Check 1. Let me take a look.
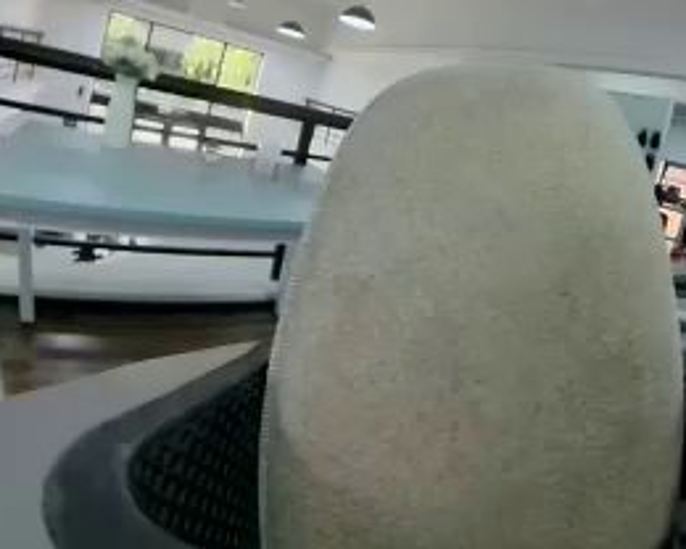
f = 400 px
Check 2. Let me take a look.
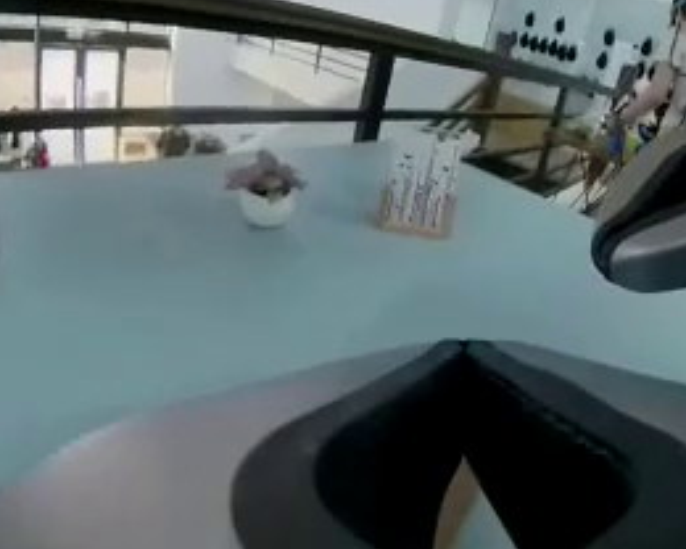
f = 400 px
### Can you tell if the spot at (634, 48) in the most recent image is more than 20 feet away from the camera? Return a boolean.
False

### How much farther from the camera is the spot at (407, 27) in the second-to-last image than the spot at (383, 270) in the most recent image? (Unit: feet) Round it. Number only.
17

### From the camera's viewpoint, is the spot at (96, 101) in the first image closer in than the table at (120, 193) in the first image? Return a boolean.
False

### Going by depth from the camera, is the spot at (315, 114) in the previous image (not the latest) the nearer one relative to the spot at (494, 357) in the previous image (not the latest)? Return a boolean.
False

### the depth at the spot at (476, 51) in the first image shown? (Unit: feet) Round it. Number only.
15

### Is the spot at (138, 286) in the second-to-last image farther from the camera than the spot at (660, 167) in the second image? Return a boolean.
True

